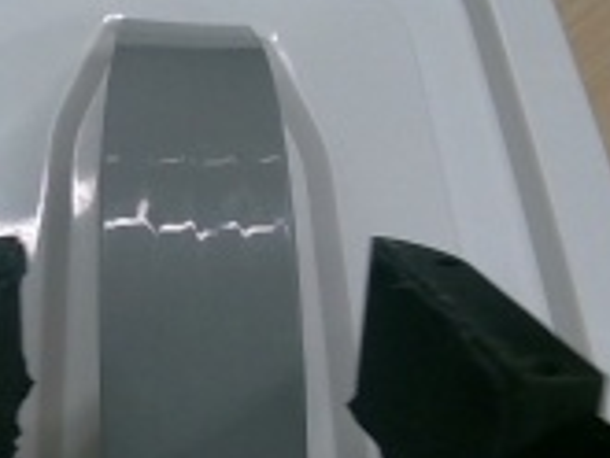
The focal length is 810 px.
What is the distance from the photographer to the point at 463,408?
0.09 metres

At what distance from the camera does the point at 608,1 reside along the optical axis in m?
0.42

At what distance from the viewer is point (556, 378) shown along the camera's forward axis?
81mm

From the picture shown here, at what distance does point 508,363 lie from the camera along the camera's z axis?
82 millimetres

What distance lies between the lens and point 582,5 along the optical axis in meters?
0.41

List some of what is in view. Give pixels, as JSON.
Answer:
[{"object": "grey handle", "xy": [201, 374]}]
